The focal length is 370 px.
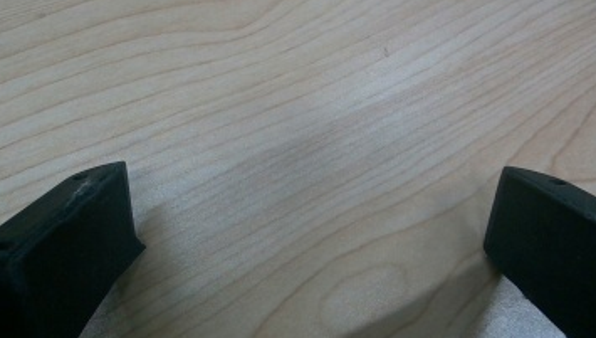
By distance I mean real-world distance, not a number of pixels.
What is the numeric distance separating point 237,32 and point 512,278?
0.108m

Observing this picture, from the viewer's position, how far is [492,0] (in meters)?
0.139

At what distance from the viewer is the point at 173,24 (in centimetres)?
12.5

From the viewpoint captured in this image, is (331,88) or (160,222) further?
(331,88)

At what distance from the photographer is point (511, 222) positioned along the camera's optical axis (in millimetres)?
81

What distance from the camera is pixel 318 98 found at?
0.380 feet

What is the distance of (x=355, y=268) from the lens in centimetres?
9.5

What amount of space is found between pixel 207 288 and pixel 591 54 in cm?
14.6

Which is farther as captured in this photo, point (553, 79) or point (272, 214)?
point (553, 79)

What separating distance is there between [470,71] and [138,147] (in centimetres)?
10.9

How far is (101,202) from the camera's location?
0.070 m

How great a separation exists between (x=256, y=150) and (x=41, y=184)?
0.062 m

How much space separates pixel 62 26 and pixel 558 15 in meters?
0.178

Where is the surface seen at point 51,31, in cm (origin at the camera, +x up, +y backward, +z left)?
(4.8, -12.1, 8.7)

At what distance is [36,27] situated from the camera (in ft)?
0.398

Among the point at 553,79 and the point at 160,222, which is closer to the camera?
the point at 160,222

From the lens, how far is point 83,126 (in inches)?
4.22

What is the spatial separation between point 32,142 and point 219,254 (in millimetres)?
67

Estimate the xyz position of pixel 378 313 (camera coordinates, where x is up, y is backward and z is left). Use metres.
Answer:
(-0.035, -0.091, -0.020)

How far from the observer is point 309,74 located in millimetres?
119

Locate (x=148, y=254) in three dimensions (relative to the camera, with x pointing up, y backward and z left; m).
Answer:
(-0.022, -0.093, 0.039)
